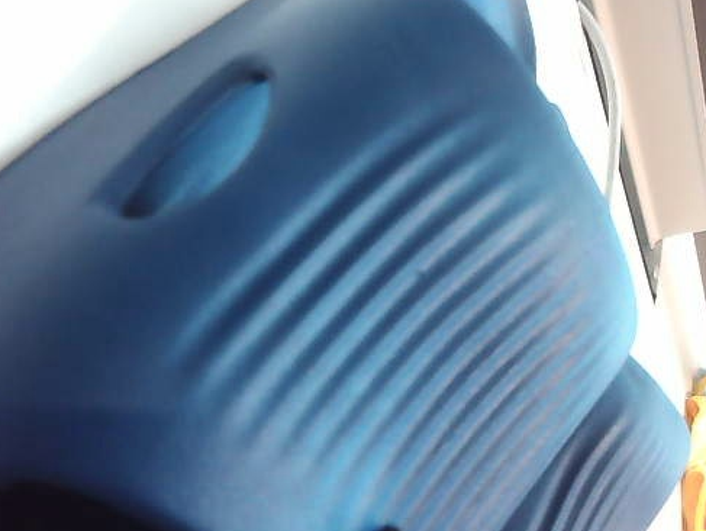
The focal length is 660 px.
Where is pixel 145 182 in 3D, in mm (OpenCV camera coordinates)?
(-30, -12, 100)

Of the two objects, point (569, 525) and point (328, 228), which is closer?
point (328, 228)

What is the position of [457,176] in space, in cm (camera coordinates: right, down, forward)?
(1.7, -1.4, 10.6)

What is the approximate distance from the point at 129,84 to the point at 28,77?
0.055ft

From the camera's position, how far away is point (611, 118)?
1.615 ft

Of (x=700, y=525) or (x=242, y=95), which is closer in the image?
(x=242, y=95)

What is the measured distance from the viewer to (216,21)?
154 millimetres

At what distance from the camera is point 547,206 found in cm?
11.4

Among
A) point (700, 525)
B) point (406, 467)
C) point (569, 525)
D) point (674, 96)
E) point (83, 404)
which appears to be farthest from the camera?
point (700, 525)

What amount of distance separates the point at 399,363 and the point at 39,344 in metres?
0.049

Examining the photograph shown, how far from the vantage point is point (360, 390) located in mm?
98

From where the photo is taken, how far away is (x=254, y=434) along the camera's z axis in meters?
0.088

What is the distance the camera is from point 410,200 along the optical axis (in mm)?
102

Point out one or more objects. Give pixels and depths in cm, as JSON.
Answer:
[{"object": "strap", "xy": [399, 272], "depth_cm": 10.1}]

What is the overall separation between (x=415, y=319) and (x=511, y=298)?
0.021 m

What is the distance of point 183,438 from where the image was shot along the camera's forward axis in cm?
8.4

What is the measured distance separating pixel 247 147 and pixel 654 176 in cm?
56.2

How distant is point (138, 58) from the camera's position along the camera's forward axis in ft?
0.463
